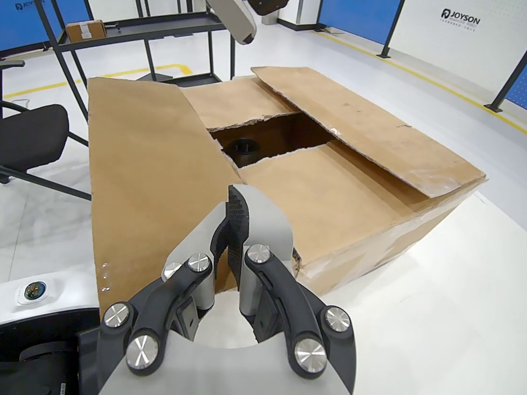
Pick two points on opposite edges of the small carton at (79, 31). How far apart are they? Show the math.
Real span ≈ 15.3 cm
Edge pixels: (66, 34), (104, 28)
Span in the image = √((104 − 66)² + (34 − 28)²) = 38 px
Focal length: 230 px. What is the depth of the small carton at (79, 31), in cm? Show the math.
Distance from the camera = focal length × real span / span in the image = 230 × 15.3 / 38 = 92.6 cm
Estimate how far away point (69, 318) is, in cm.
56.3
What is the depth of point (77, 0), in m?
2.80
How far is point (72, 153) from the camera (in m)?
1.51
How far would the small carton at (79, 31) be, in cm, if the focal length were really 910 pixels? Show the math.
Distance from the camera = focal length × real span / span in the image = 910 × 15.3 / 38 = 366.4 cm
